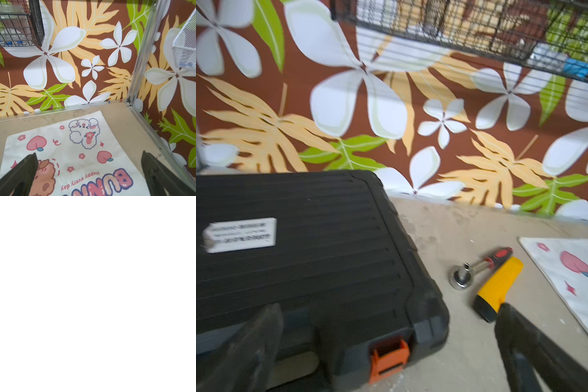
**Question:** is the pouch @ (76, 149) more right than the gripper fingers
Return a boolean.
**Answer:** false

**Question:** gripper pushed 9.2 cm where it points... still short of the pouch @ (76, 149)? Return a boolean.
**Answer:** true

